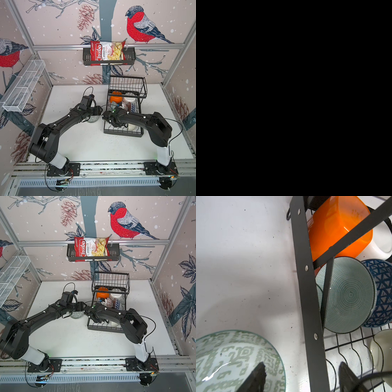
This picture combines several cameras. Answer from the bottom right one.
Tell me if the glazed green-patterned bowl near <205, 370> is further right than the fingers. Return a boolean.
false
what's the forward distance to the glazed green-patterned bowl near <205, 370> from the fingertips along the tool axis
about 0.031 m
